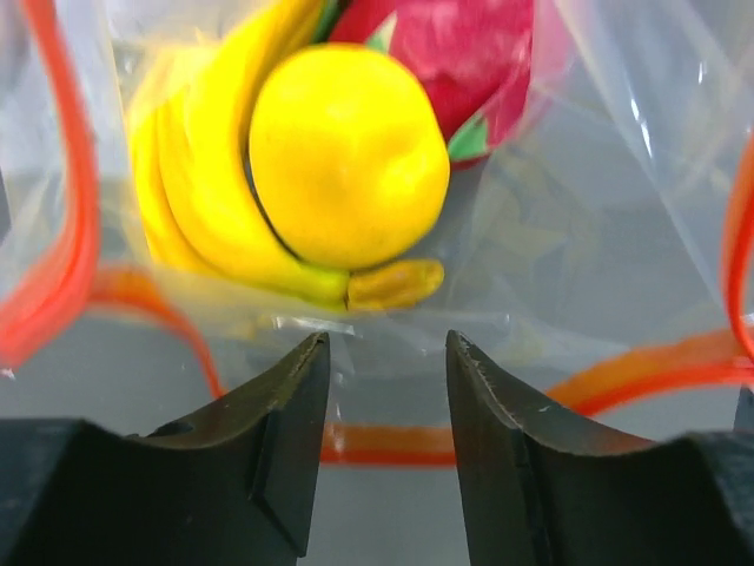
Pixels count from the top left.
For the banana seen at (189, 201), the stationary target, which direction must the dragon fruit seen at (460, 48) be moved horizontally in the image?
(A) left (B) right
A
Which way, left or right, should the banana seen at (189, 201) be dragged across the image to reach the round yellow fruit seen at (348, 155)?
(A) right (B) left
A
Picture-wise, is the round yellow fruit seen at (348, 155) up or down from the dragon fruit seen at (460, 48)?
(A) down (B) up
A
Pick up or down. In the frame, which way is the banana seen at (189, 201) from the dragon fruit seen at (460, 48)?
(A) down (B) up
A
